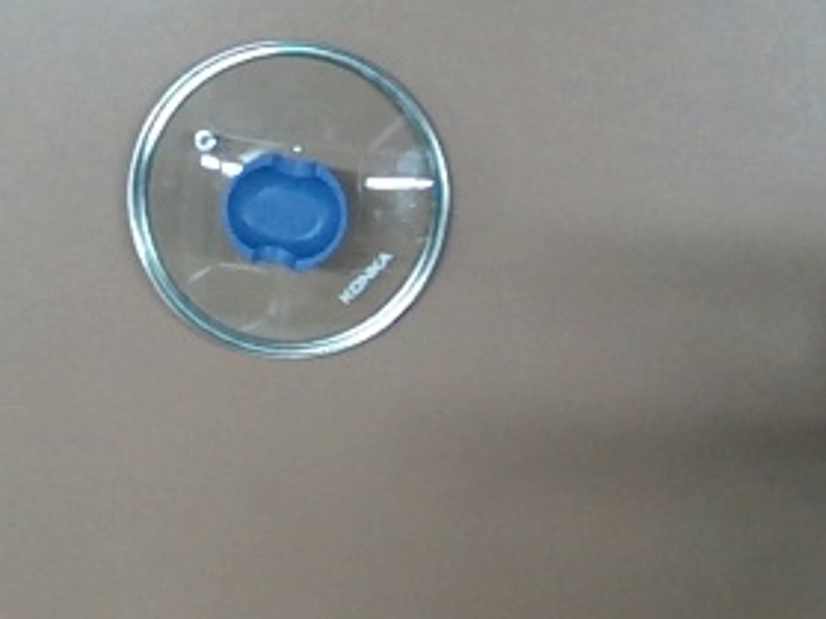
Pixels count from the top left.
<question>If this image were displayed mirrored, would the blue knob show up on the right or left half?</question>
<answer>right</answer>
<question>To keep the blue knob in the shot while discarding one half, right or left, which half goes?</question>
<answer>right</answer>
